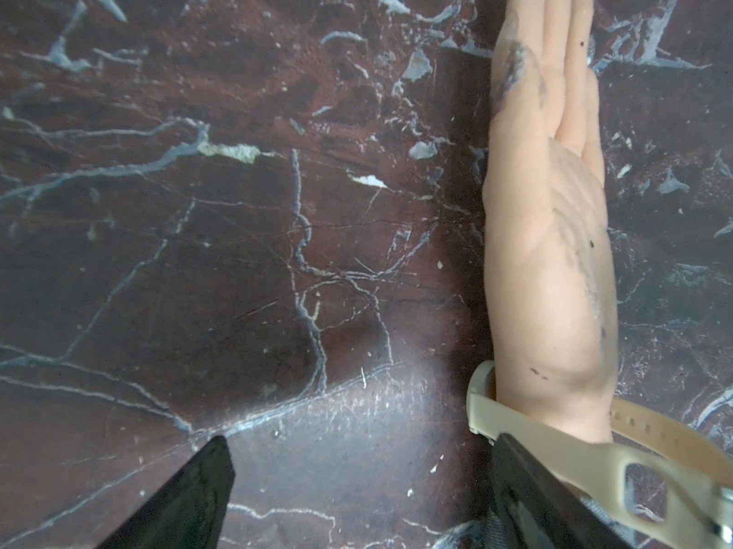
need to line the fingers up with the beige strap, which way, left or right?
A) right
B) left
A
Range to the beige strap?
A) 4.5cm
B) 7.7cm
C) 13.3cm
B
